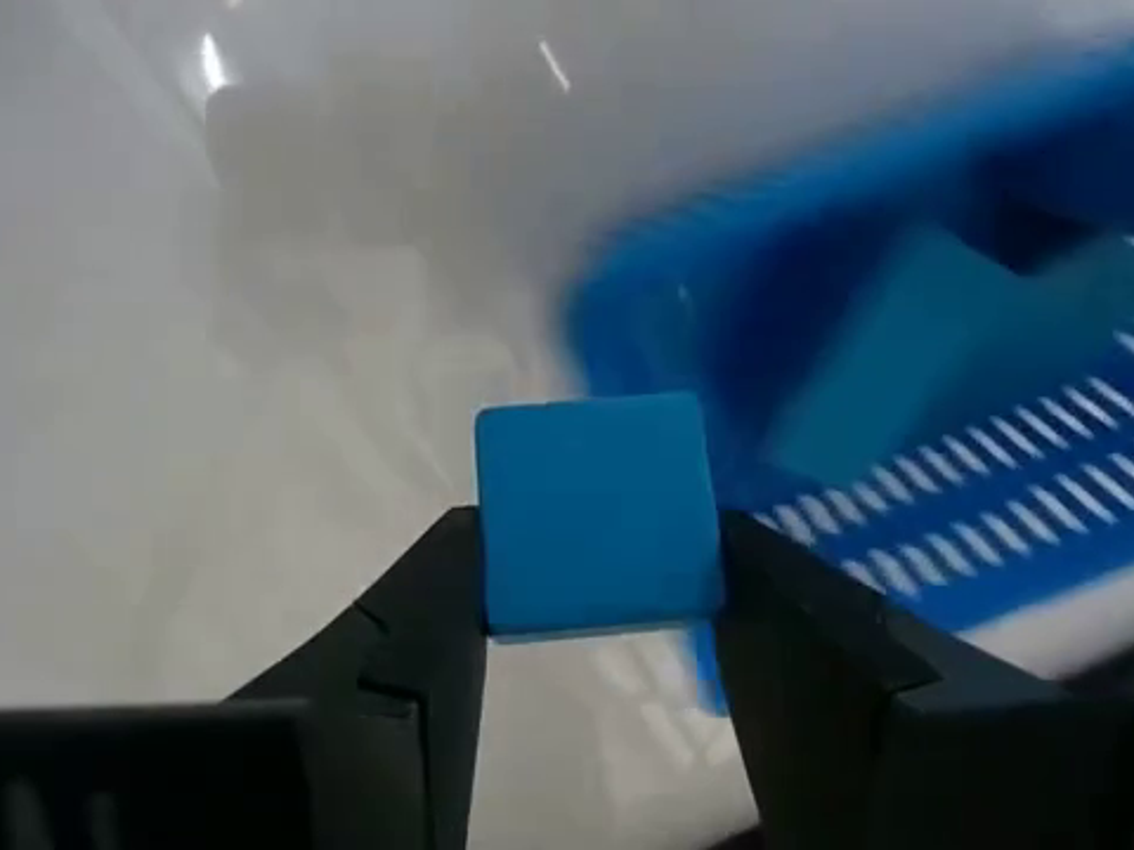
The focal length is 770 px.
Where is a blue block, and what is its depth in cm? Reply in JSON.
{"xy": [596, 487], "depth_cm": 9.3}
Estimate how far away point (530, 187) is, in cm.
17.6
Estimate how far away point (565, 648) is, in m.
0.239
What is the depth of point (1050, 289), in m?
0.194
